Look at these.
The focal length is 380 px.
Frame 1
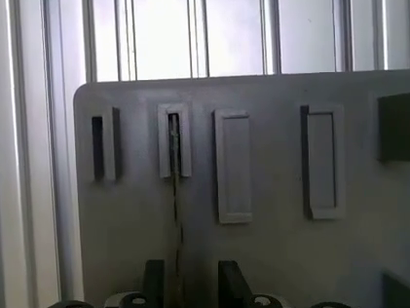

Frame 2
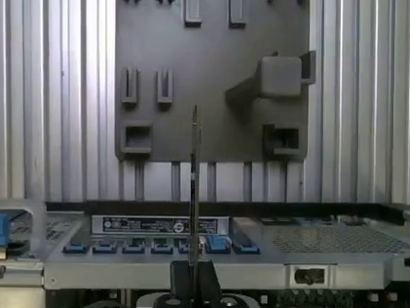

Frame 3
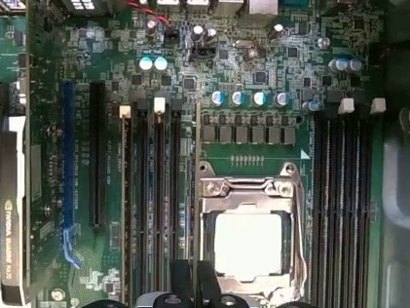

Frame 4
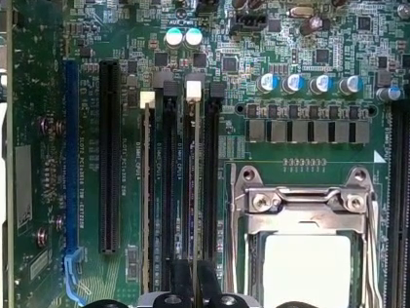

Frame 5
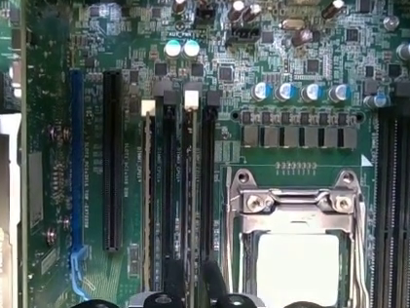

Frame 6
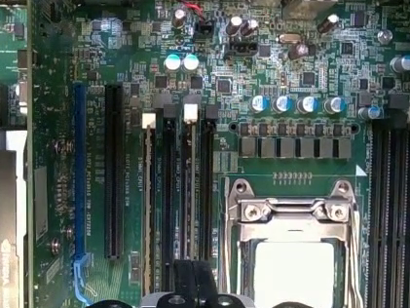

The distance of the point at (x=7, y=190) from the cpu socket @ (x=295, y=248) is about 14.6 cm.
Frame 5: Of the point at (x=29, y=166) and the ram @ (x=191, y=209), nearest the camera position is the point at (x=29, y=166).
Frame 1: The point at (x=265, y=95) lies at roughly 20.7 cm from the camera.
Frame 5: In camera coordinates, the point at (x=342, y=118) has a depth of 20.9 cm.
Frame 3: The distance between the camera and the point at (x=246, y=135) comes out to 24.5 cm.
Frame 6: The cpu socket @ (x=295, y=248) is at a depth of 20.8 cm.
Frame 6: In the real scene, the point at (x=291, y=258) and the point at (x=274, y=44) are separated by 11.4 cm, point to point.
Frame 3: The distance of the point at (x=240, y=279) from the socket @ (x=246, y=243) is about 2.4 cm.
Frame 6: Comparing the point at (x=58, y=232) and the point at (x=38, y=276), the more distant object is the point at (x=58, y=232).
